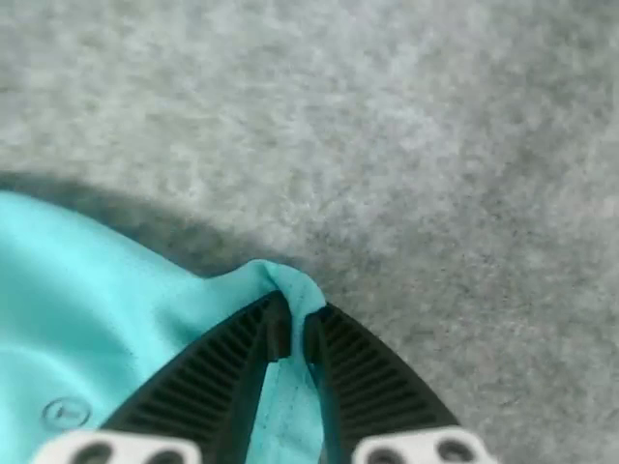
<question>For this image, determine the depth of the point at column 17, row 307. [centimetres]</question>
<answer>11</answer>
<question>For this image, determine the depth of the point at column 314, row 166. [centimetres]</question>
<answer>12</answer>
<question>For this image, determine the depth of the point at column 409, row 20. [centimetres]</question>
<answer>11</answer>
